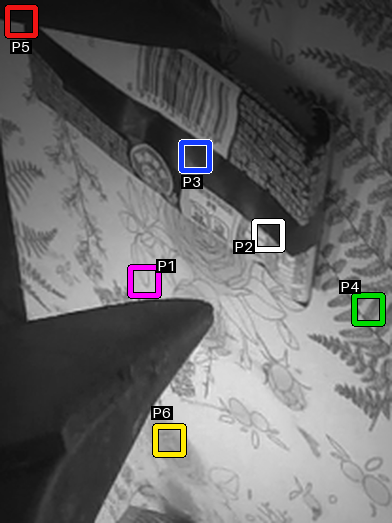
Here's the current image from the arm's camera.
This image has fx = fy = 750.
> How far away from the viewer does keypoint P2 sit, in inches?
~7.4 inches.
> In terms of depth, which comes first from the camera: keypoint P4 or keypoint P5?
Keypoint P5.
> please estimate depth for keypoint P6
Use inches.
~13.8 inches.
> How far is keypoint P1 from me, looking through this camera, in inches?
~11.2 inches.
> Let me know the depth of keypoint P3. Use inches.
~7.5 inches.
